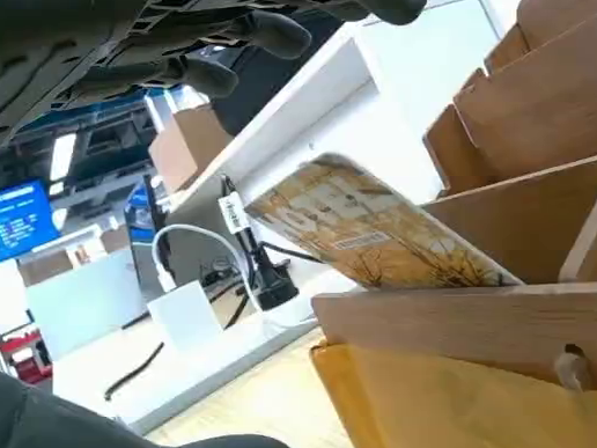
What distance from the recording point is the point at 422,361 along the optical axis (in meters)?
0.118

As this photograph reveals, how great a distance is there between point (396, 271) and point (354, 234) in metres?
0.014

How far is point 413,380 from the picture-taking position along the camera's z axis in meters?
0.125

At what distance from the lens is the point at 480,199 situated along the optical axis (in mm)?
118

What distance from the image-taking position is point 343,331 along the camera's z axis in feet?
0.492

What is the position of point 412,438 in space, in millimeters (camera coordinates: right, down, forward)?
(32, 60, 139)

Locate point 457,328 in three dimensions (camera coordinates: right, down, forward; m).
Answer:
(0.032, 0.021, 0.101)

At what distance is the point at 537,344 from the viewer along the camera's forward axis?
0.085 m

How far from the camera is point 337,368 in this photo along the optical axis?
15.7 centimetres

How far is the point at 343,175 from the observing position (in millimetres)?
86

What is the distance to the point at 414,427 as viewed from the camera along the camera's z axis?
0.443 feet

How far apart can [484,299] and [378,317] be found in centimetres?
4.0

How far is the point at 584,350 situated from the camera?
0.077 metres

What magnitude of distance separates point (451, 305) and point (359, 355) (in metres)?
0.055

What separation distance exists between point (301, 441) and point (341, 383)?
0.104 m

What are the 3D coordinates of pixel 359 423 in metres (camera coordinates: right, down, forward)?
(0.019, 0.064, 0.159)
